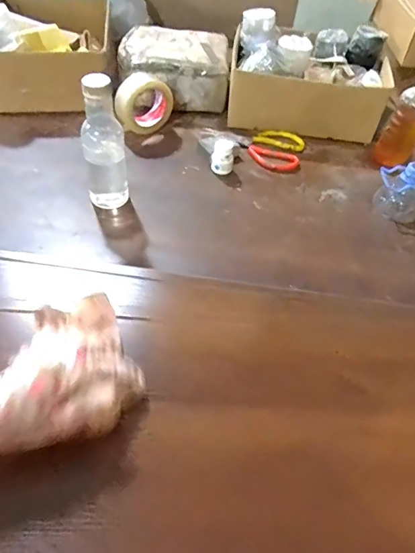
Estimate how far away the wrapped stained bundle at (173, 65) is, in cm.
99.4
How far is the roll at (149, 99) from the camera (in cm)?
88.0
